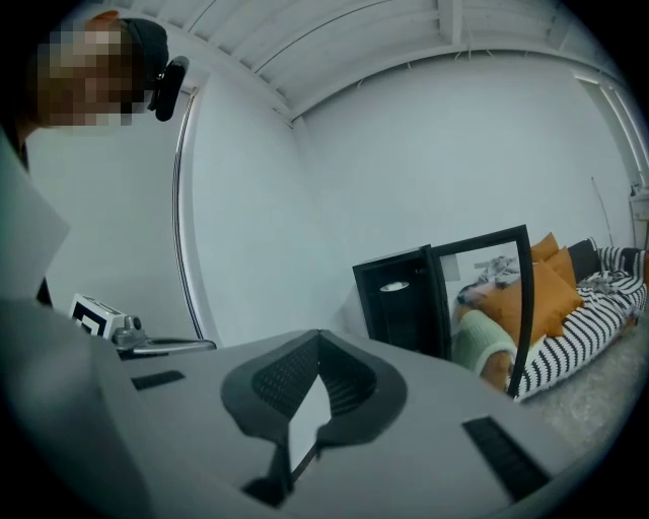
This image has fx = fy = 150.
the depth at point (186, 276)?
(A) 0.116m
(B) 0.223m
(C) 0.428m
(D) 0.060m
C
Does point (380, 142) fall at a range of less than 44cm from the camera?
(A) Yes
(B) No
B
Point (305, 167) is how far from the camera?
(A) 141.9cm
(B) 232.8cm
A
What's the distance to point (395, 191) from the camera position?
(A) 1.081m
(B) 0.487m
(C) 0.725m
A
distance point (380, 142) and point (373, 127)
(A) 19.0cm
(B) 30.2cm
A
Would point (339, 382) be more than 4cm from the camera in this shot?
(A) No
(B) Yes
B
